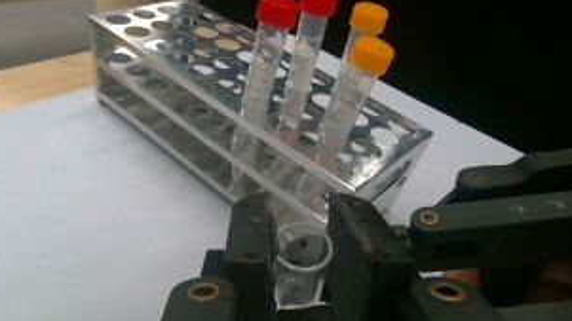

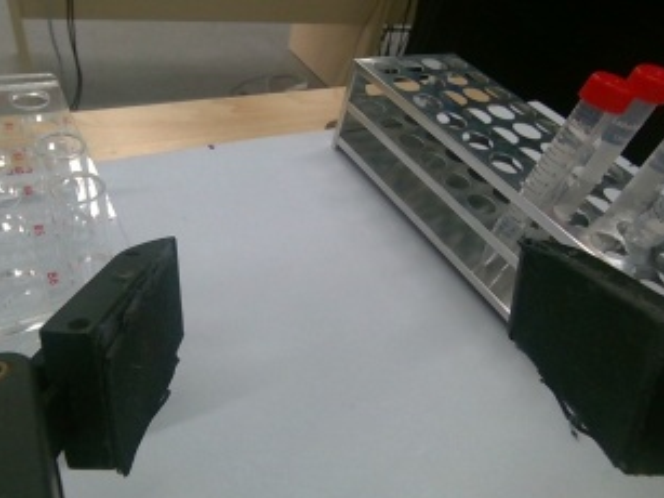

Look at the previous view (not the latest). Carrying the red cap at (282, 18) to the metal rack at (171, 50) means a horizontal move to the left in the frame.
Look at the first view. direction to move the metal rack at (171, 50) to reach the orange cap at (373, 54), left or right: right
